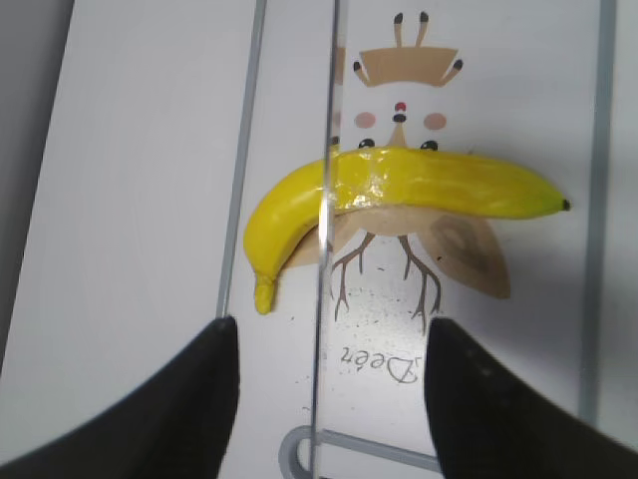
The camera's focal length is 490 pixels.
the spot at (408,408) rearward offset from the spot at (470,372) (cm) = 19
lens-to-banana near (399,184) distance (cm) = 26
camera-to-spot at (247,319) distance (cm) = 32
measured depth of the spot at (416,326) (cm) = 28
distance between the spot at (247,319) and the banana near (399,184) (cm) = 13
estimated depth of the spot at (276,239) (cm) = 29
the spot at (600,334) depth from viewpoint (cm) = 26
